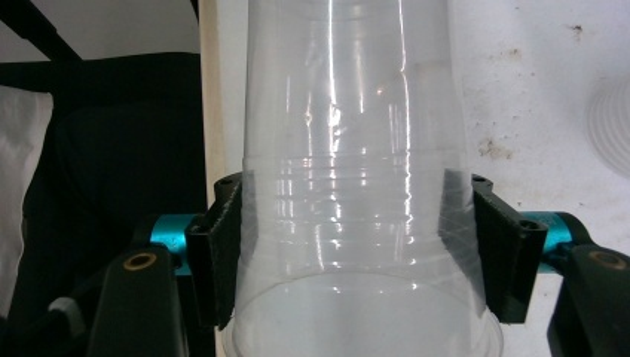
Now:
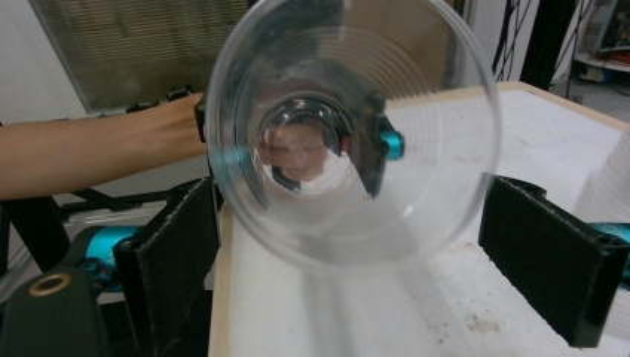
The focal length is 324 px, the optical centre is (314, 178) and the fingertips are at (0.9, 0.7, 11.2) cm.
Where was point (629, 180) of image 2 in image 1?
out of view
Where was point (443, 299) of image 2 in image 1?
[461, 119]
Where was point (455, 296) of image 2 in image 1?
[477, 117]
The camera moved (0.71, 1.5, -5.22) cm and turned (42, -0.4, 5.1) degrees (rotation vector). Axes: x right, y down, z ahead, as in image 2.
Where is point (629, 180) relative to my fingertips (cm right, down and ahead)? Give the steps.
Same point in image 1: out of view, so can't triangulate
Depth ~ 17.5 cm
Right of the camera = (x - centre x) * depth / focal length = (629 - 314) * 17.5 / 324 = 17.0 cm
Down from the camera = (y - centre y) * depth / focal length = (180 - 178) * 17.5 / 324 = 0.1 cm
From the fingertips = (right, down, depth) - fingertips = (17.0, 0.1, 17.5) - (0.9, 0.7, 11.2) = (16.1, -0.6, 6.3) cm
If I closed now, would that point be between the fingertips? no
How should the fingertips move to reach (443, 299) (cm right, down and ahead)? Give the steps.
Same point in image 1: (461, 119)
Lens distortion: small
Without the rotation = (461, 119) rotated by (-42, 0.4, -5.1) degrees = (490, 361)
Parallax in y = 361 - 299 = 62 px
Pixels from centre = 361 - 178 = 183 px
Depth = (focal length * move down - pixels from centre * move ahead) / parallax = (324 * 1.5 - 183 * (-5.22)) / 62 = (486 - (-955.26)) / 62 = 1441.26 / 62 = 23.2 cm
Right of the camera = (x - centre x) * depth / focal length = (443 - 314) * 23.2 / 324 = 9.2 cm
Down from the camera = (y - centre y) * depth / focal length = (299 - 178) * 23.2 / 324 = 8.7 cm
From the fingertips = (right, down, depth) - fingertips = (9.2, 8.7, 23.2) - (0.9, 0.7, 11.2) = (8.3, 8.0, 12.0) cm
If I closed now, would that point be between the fingertips? no
